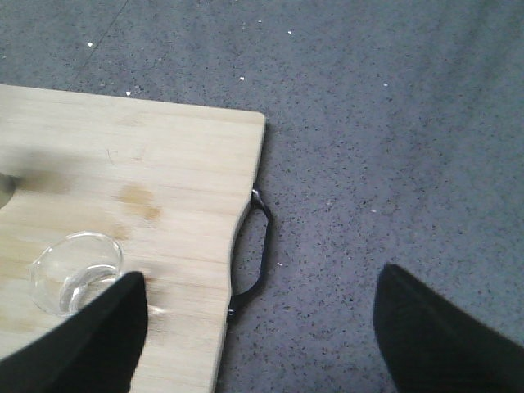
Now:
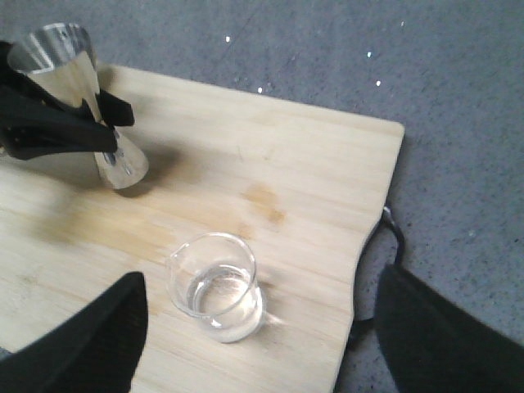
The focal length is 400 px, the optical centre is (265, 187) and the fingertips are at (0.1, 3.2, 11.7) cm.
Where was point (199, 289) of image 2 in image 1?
[75, 296]
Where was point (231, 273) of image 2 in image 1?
[108, 274]
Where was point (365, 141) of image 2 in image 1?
[232, 131]
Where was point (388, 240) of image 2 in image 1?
[260, 219]
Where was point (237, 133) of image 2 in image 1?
[105, 138]
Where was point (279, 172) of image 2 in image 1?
[152, 170]
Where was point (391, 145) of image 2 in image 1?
[256, 133]
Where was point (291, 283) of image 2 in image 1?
[171, 273]
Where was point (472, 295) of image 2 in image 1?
[332, 254]
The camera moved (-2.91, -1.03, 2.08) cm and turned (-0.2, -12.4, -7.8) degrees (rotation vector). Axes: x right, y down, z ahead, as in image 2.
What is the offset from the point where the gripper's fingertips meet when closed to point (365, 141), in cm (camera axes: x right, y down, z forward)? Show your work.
Match in image 1: (232, 131)
Lens distortion: small
Without the rotation = (232, 131) rotated by (0.2, 12.4, 7.8) degrees = (327, 131)
Parallax in x = 327 - 365 = -38 px
Pixels from centre = 327 - 265 = 62 px
Depth = (focal length × move right - pixels from centre × move ahead) / parallax = (400 × (-2.91) - 62 × 2.08) / (-38) = (-1164 - 128.96) / (-38) = -1292.96 / (-38) = 34.0 cm
Right of the camera = (x - centre x) × depth / focal length = (365 - 265) × 34.0 / 400 = 8.5 cm
Down from the camera = (y - centre y) × depth / focal length = (141 - 187) × 34.0 / 400 = -3.9 cm
From the fingertips = (right, down, depth) - fingertips = (8.5, -3.9, 34.0) - (0.1, 3.2, 11.7) = (8.4, -7.1, 22.3) cm
Between the fingers? no
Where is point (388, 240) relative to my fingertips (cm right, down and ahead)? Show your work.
Match in image 1: (260, 219)
Lens distortion: small
Without the rotation = (260, 219) rotated by (0.2, 12.4, 7.8) degrees = (343, 223)
Parallax in x = 343 - 388 = -45 px
Pixels from centre = 343 - 265 = 78 px
Depth = (focal length × move right - pixels from centre × move ahead) / parallax = (400 × (-2.91) - 78 × 2.08) / (-45) = (-1164 - 162.24) / (-45) = -1326.24 / (-45) = 29.5 cm
Right of the camera = (x - centre x) × depth / focal length = (388 - 265) × 29.5 / 400 = 9.1 cm
Down from the camera = (y - centre y) × depth / focal length = (240 - 187) × 29.5 / 400 = 3.9 cm
From the fingertips = (right, down, depth) - fingertips = (9.1, 3.9, 29.5) - (0.1, 3.2, 11.7) = (9.0, 0.7, 17.8) cm
Between the fingers? no
